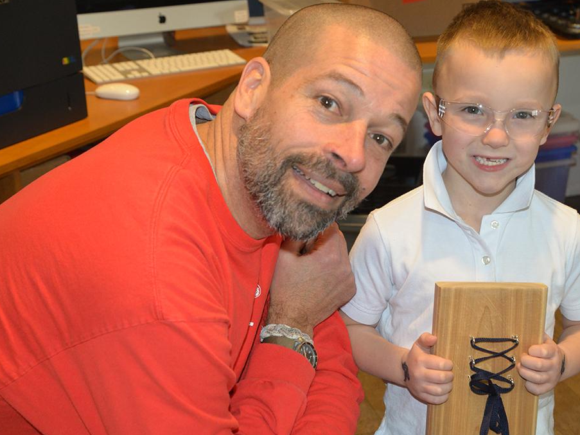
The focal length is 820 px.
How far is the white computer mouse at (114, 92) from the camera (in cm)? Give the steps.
Edges: (94, 91), (140, 91)
Real size ≈ 13.3 cm
Apparent size = 140 − 94 = 46 px
Distance = focal length × real size / apparent size = 820 × 13.3 / 46 = 237.1 cm
